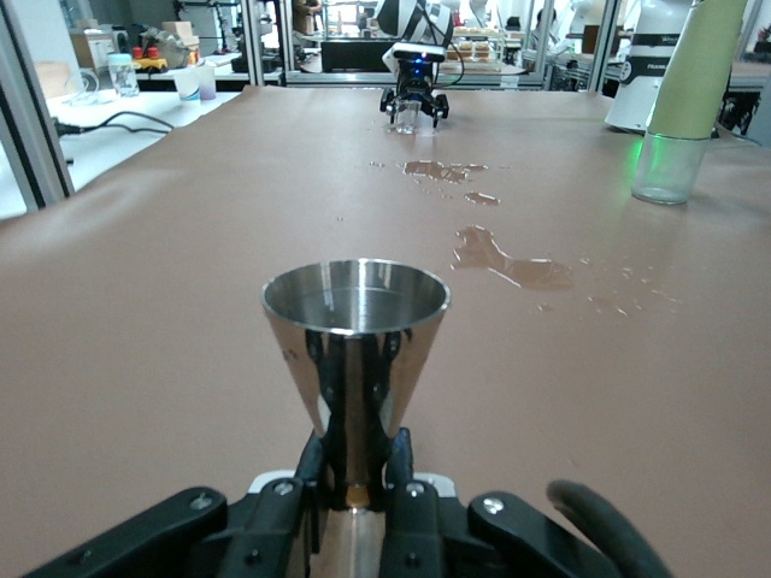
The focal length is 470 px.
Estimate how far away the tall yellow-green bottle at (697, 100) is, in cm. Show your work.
Physical size ≈ 6.9 cm
Edge pixels: (660, 89), (718, 107)
Size in the image = √((718 - 660)² + (107 - 89)²) = 61 px
Distance from the camera = focal length × physical size / size in the image = 470 × 6.9 / 61 = 53.2 cm
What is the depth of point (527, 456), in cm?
25.0
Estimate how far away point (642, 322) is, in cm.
36.4
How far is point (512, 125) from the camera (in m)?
1.058
